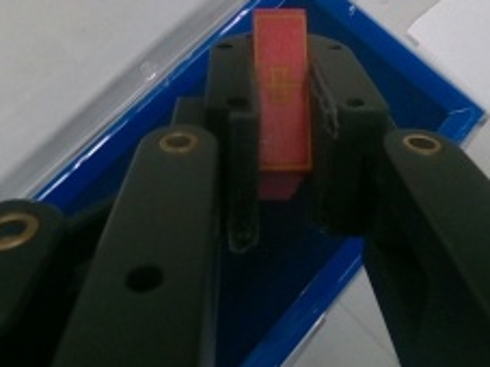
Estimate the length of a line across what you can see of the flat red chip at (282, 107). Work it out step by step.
Physical size ≈ 4.4 cm
Endpoints: (279, 9), (285, 196)
Size in pixels = √((285 − 279)² + (196 − 9)²) = 187 px
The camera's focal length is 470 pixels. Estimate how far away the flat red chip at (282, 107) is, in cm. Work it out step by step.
Depth = focal length × physical size ÷ size in pixels = 470 × 4.4 ÷ 187 = 11.1 cm
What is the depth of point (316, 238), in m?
0.138
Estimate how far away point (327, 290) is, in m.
0.133
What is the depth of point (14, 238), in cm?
6.3
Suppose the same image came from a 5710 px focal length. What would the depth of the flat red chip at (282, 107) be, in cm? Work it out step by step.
Depth = focal length × physical size ÷ size in pixels = 5710 × 4.4 ÷ 187 = 134.4 cm
